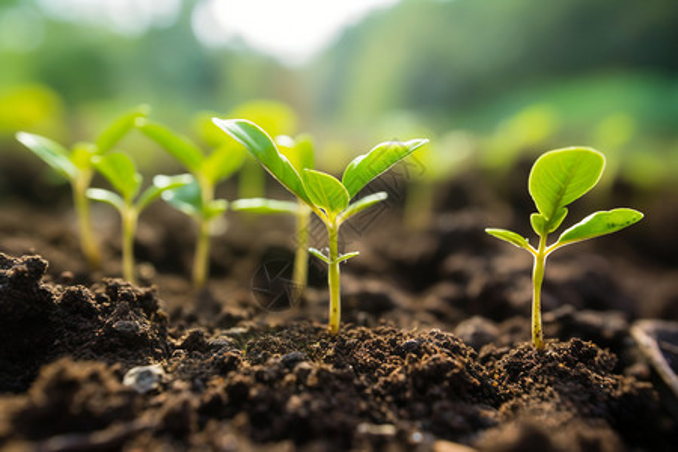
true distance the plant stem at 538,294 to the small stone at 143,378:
12.5 cm
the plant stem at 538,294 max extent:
3.7 cm
